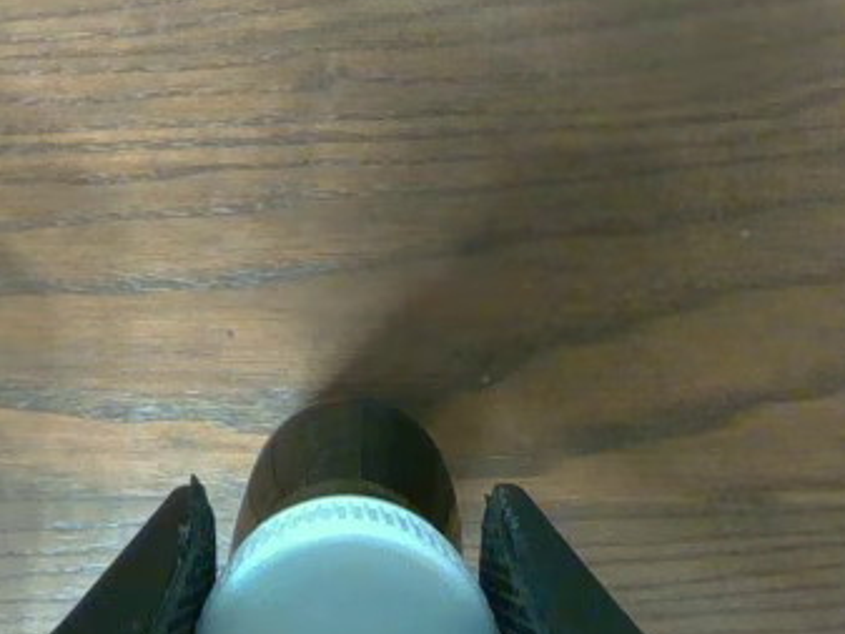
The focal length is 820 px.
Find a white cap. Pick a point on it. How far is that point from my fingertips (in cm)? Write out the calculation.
Where the fingertips would meet: pixel (349, 553), depth ≈ 9.5 cm
White cap: pixel (344, 625), depth ≈ 8.1 cm
Forward = object depth − fingertip depth = 8.1 − 9.5 = -1.4 cm
Right of the fingertips ≈ 0.0 cm
Down from the fingertips ≈ 0.2 cm
Distance = √(forward² + right² + down²) = √((-1.4)² + 0.0² + 0.2²) = 1.4 cm
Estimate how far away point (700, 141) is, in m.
0.19
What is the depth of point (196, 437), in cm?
18.7
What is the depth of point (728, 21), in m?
0.20
